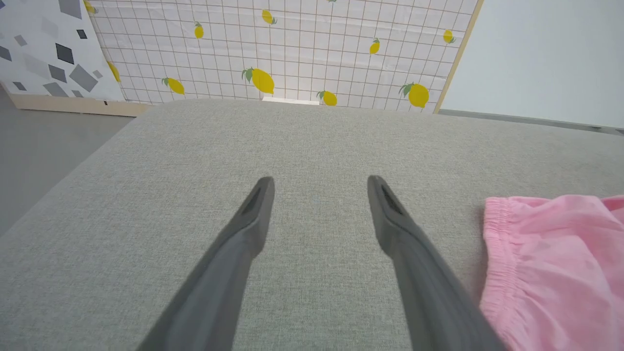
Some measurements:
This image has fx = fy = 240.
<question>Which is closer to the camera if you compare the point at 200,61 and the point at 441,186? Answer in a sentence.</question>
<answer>Of the point at 200,61 and the point at 441,186, the lower depth value goes to the point at 441,186.</answer>
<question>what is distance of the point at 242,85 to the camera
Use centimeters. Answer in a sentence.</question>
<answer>The distance from the camera to the point at 242,85 is 84.6 centimetres.</answer>
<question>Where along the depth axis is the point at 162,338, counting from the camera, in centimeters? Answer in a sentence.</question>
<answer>The z-distance from the camera to the point at 162,338 is 4.9 centimetres.</answer>
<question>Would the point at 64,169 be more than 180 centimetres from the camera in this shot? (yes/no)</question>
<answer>no</answer>
